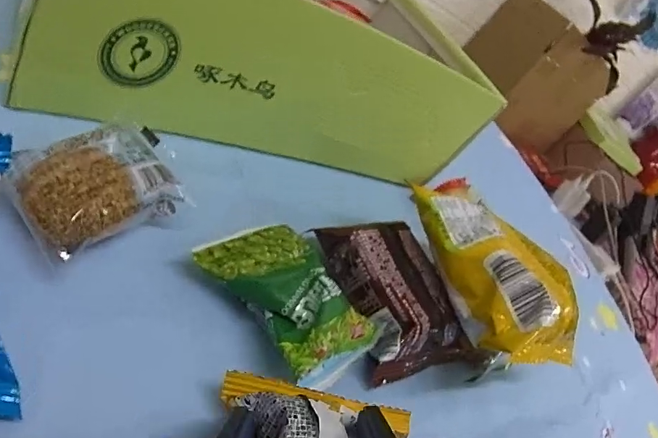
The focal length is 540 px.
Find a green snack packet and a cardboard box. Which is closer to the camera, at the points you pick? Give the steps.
Green snack packet: at (272, 269), depth ≈ 20.5 cm
Cardboard box: at (530, 53), depth ≈ 84.4 cm
Compare the depths: 20.5 < 84.4
Closer to the camera: green snack packet
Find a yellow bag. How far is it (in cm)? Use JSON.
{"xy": [506, 285], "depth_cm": 23.7}
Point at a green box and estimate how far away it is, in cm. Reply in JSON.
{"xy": [136, 30], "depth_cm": 19.8}
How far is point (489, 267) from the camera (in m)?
0.242
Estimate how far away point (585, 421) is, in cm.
34.1
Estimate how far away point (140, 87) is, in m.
0.224
